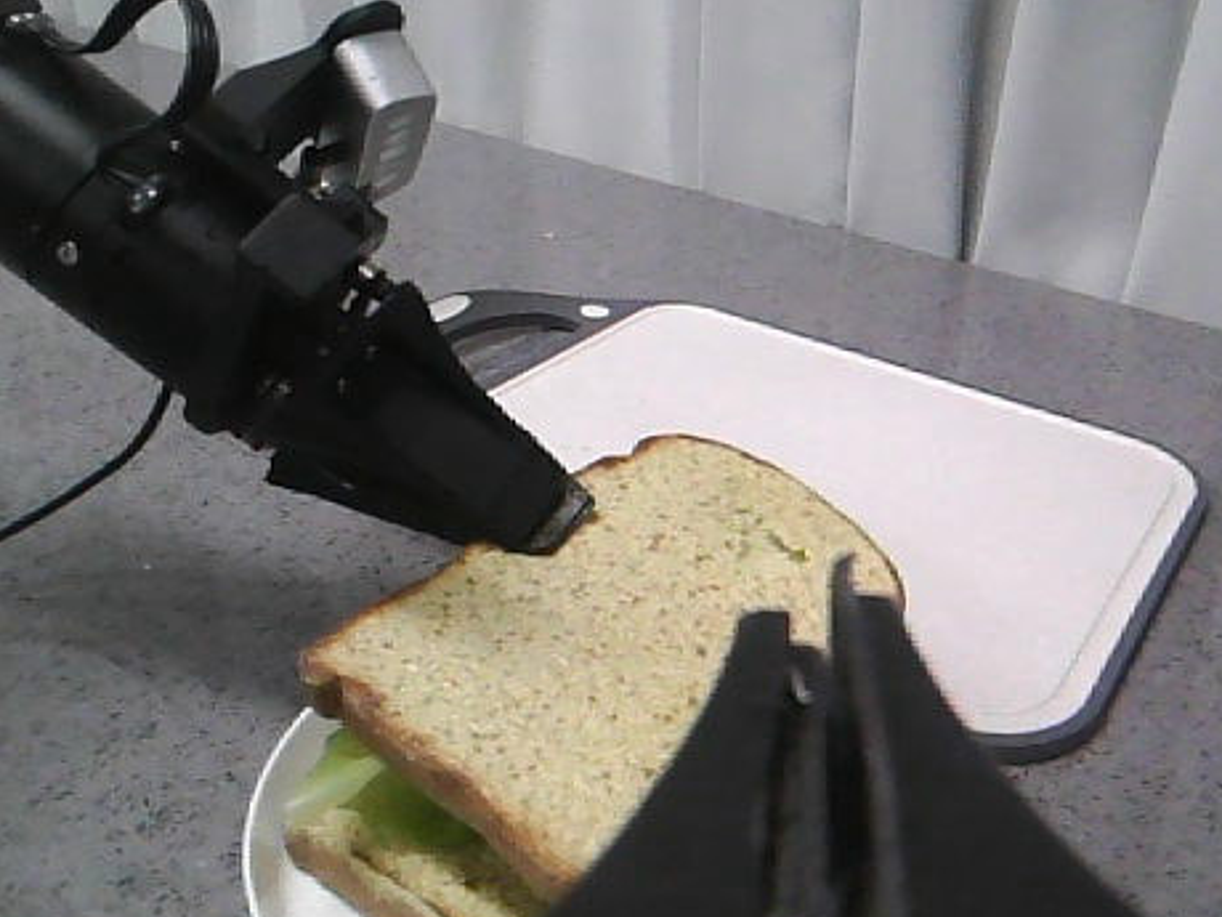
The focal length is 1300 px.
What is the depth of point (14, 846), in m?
0.356
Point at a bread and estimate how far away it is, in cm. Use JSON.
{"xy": [529, 684], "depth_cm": 33.3}
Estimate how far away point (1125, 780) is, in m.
0.418
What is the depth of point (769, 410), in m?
0.613
